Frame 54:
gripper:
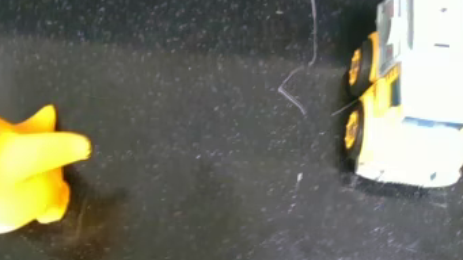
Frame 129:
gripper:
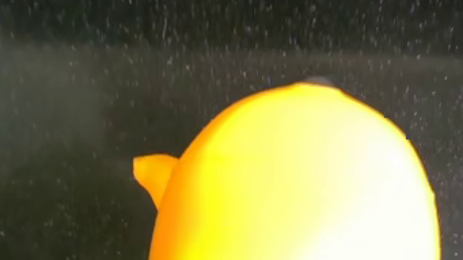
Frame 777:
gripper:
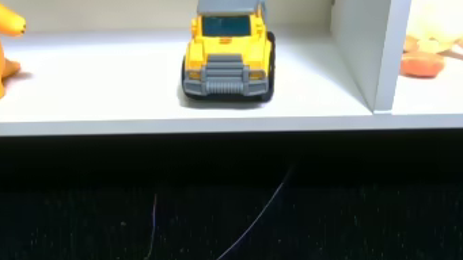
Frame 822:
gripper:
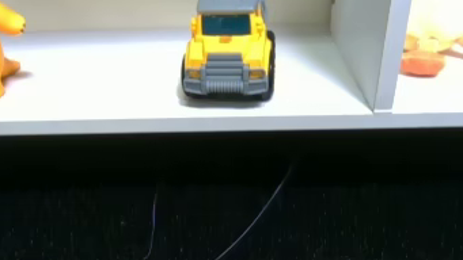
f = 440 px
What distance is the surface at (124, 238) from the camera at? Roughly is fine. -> The depth is 0.33 m.
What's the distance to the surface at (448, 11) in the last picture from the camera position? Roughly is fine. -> Around 0.34 m.
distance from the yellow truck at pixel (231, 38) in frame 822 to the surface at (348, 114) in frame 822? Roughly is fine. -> ~0.09 m
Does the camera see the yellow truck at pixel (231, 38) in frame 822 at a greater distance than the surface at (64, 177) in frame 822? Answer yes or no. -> No
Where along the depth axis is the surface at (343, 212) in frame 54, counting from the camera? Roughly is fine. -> It's roughly 0.26 m from the lens.
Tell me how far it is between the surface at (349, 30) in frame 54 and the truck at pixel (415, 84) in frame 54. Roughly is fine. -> They're about 0.10 m apart.
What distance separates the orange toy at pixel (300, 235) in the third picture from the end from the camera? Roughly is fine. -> It's roughly 0.07 m from the lens.
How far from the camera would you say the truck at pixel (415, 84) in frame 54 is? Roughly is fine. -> It's roughly 0.22 m from the lens.
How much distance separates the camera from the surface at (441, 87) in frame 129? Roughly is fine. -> The camera is 0.23 m from the surface at (441, 87) in frame 129.
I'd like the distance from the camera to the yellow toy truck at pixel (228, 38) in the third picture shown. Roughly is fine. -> 0.29 m from the camera.
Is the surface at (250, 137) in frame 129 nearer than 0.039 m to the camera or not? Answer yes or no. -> No
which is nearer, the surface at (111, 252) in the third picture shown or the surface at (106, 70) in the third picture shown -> The surface at (111, 252) in the third picture shown is in front.
